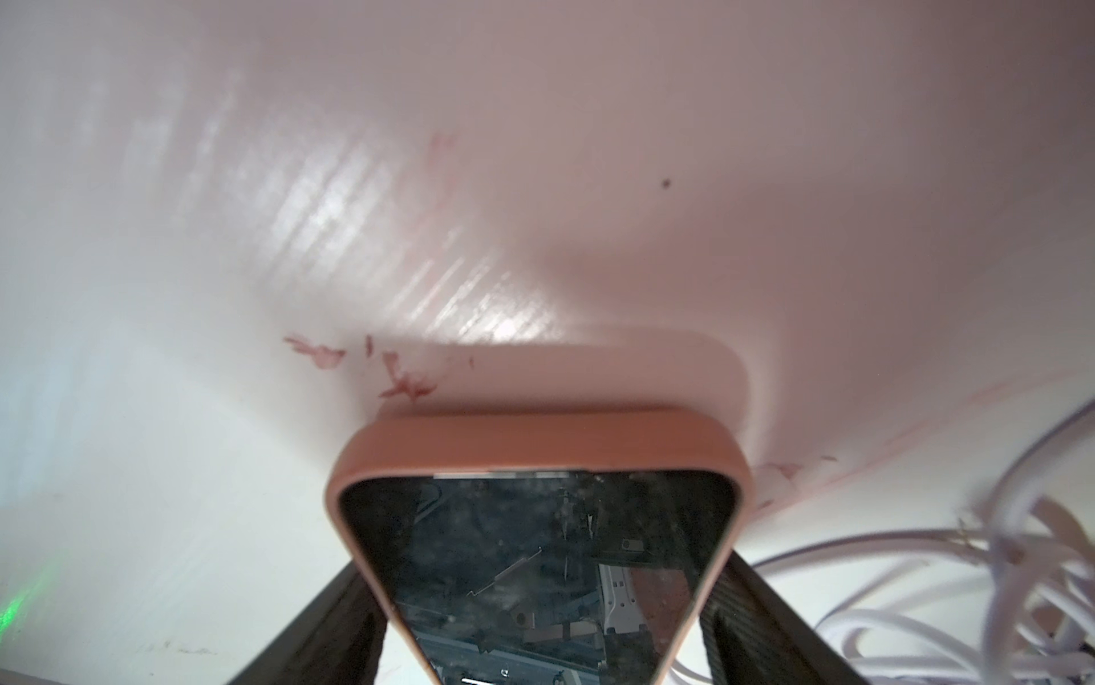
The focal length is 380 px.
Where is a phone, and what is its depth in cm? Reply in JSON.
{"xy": [538, 536], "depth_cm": 7.3}
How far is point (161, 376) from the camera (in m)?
0.07
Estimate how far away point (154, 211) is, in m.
0.05
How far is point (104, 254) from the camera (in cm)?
5.7
